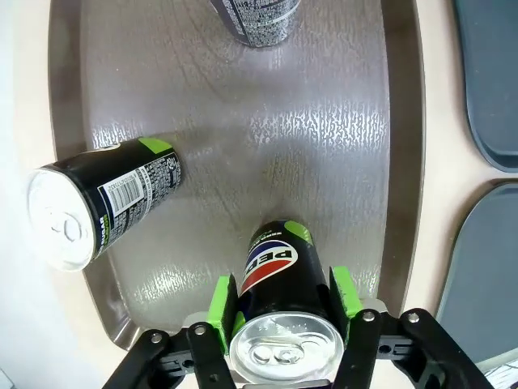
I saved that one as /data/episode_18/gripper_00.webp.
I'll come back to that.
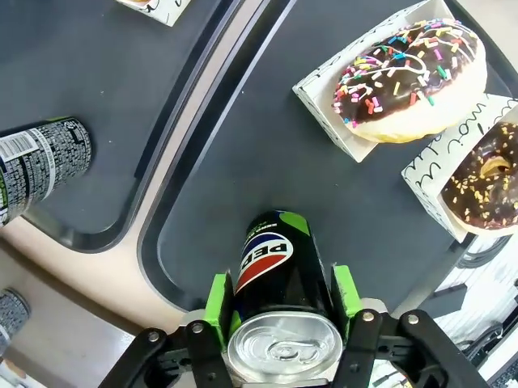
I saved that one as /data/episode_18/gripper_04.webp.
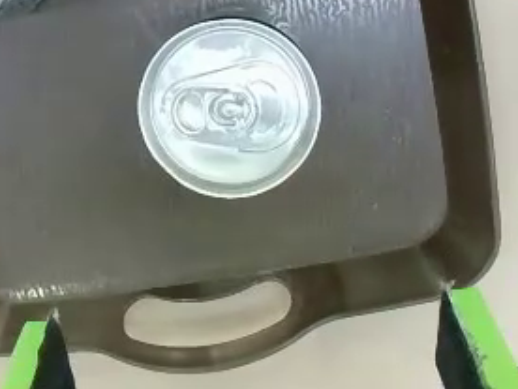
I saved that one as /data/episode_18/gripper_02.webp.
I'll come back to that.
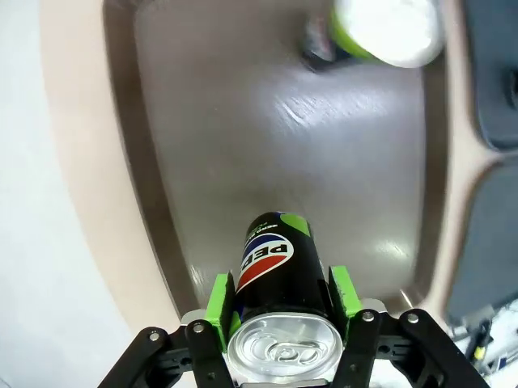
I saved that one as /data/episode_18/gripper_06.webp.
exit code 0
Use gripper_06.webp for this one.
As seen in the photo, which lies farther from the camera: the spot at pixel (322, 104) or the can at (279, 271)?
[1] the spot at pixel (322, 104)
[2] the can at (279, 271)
[1] the spot at pixel (322, 104)
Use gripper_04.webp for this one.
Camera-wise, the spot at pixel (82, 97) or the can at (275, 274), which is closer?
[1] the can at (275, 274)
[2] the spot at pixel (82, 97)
[1] the can at (275, 274)
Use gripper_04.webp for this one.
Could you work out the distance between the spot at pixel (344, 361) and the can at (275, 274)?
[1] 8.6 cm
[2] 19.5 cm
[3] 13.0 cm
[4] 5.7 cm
[4] 5.7 cm
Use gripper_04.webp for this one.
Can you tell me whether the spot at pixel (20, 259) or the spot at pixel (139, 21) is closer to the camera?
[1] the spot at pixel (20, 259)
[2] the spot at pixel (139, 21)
[2] the spot at pixel (139, 21)
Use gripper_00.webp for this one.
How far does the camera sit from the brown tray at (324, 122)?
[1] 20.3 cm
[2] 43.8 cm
[1] 20.3 cm
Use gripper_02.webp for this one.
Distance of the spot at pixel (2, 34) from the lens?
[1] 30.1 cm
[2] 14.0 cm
[1] 30.1 cm
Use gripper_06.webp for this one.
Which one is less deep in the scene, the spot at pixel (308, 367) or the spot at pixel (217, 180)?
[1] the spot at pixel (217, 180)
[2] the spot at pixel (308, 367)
[2] the spot at pixel (308, 367)
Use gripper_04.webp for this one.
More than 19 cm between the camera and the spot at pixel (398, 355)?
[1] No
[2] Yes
[1] No
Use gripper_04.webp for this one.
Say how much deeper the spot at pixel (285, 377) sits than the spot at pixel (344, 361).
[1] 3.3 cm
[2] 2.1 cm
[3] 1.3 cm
[1] 3.3 cm
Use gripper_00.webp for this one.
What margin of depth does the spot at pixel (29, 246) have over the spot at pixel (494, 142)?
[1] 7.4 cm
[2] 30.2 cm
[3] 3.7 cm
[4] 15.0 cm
[1] 7.4 cm
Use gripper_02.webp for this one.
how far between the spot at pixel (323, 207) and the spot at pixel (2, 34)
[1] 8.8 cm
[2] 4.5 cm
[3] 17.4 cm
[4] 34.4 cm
[3] 17.4 cm
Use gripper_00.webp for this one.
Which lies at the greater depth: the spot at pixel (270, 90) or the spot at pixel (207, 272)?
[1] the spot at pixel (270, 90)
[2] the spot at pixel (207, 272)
[2] the spot at pixel (207, 272)
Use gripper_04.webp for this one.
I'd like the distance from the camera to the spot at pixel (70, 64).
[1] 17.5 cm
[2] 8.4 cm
[1] 17.5 cm
